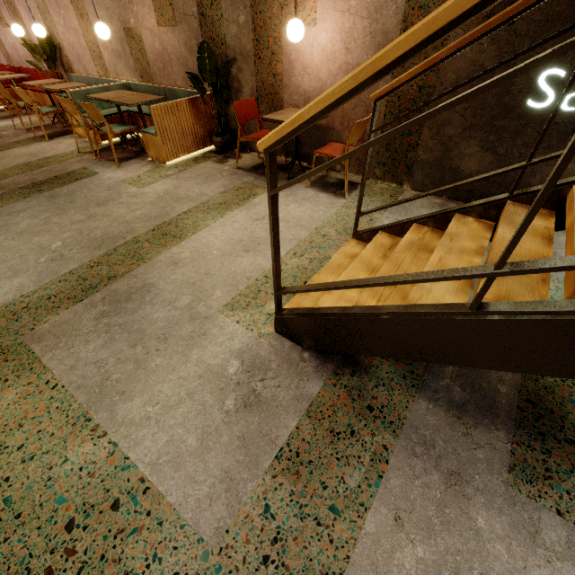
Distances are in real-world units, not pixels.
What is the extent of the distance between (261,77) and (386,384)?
14.5 ft

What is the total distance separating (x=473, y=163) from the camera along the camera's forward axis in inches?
127

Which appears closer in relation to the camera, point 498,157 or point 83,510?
point 83,510

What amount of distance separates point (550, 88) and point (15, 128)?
9151 mm

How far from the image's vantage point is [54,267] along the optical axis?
2711mm

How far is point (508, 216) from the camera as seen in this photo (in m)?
1.69

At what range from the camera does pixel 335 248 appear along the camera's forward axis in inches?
113

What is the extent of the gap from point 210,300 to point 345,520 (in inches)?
66.0

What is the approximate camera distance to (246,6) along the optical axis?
12.1 feet

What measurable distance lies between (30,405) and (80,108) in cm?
576

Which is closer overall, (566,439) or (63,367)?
(566,439)

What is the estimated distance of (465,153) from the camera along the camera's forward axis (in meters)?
3.23

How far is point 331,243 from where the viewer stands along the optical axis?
2.92 meters

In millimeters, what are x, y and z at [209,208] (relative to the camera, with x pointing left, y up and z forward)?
(946, 956, 3498)

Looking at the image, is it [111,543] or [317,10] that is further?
[317,10]

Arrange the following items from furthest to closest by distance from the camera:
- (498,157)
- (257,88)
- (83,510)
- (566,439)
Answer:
1. (257,88)
2. (498,157)
3. (566,439)
4. (83,510)

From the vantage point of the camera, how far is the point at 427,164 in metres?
3.52

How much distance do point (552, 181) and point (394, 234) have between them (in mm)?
1668

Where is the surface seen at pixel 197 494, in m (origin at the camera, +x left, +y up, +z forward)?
(0.44, -1.01, 1.40)

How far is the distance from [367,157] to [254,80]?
304 centimetres

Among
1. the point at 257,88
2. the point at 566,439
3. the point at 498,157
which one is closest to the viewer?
the point at 566,439

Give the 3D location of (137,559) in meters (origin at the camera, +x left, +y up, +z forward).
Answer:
(0.64, -1.17, 1.23)

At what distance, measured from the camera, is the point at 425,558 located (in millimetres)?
1222
